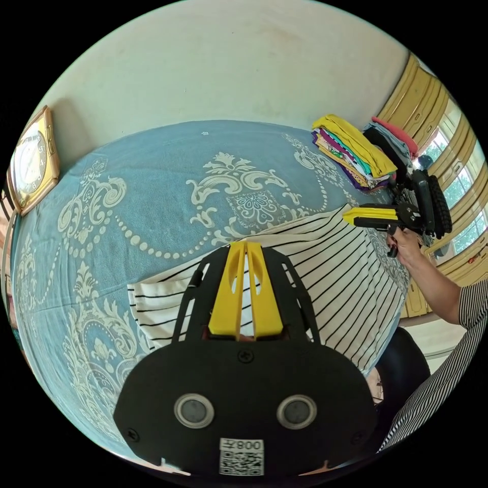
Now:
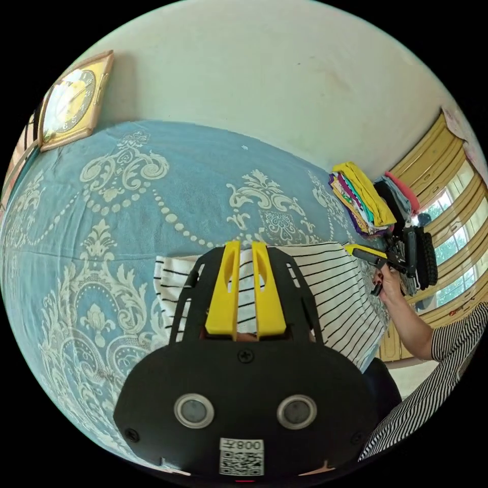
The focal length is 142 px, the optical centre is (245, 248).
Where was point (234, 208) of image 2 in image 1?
[197, 206]
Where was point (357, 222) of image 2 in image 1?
[353, 178]
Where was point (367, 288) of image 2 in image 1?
[378, 251]
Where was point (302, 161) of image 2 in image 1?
[276, 127]
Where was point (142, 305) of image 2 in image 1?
[130, 331]
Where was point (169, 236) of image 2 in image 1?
[136, 259]
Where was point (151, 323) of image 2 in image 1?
[141, 345]
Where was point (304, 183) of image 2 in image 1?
[282, 149]
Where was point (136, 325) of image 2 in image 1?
[131, 349]
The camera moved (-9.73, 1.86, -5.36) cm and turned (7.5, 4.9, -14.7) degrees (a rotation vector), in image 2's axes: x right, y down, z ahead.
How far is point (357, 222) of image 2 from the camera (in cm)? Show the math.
Same point in image 1: (353, 178)
Lens distortion: too large to triangulate
Estimated depth ≈ 78.2 cm
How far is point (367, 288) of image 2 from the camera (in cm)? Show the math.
Same point in image 1: (378, 251)
Lens distortion: too large to triangulate
Estimated depth ≈ 54.8 cm
